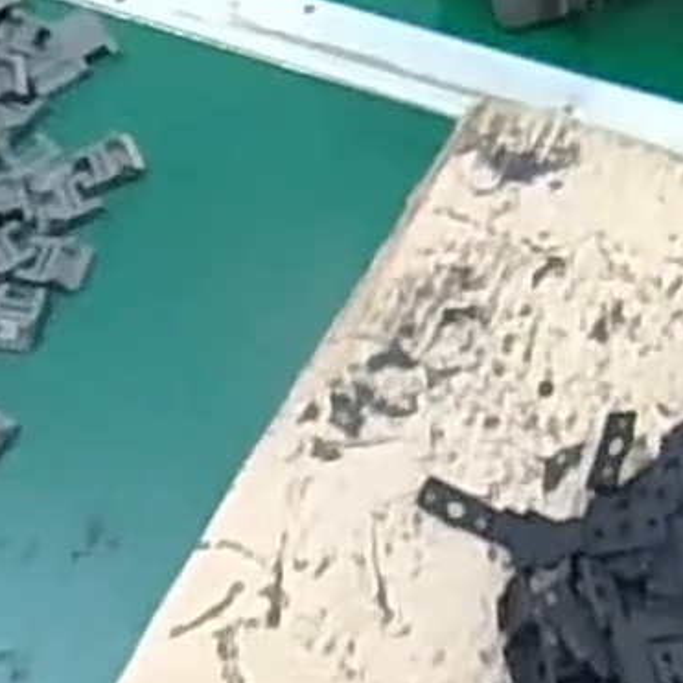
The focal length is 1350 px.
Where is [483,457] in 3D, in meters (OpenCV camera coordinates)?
(0.050, 0.040, 0.472)

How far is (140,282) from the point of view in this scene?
52.8 cm

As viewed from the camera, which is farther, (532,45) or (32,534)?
(532,45)

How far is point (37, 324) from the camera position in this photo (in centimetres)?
52.4

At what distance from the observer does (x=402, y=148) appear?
1.806ft

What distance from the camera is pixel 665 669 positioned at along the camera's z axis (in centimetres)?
40.2

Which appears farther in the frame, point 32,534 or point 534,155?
point 534,155

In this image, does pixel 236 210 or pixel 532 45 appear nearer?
pixel 236 210

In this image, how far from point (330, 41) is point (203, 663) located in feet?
0.918

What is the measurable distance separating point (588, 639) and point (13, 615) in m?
0.194

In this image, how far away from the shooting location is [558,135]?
542mm

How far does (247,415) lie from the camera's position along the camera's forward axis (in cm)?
49.3

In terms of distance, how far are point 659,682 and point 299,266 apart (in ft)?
0.695

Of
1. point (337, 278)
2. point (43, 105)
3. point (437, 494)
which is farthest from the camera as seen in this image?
point (43, 105)

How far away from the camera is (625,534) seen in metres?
0.431

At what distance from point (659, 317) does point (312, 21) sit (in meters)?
0.214

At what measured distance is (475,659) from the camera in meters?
0.432

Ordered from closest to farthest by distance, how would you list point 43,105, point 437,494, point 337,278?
point 437,494
point 337,278
point 43,105

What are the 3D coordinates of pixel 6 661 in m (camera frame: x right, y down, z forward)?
(-0.110, 0.106, 0.458)

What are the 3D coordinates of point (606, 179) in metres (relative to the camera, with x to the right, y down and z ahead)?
(0.105, -0.064, 0.529)

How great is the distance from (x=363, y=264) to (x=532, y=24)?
145 mm

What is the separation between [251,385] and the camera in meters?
0.499

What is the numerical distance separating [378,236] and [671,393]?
0.129 metres
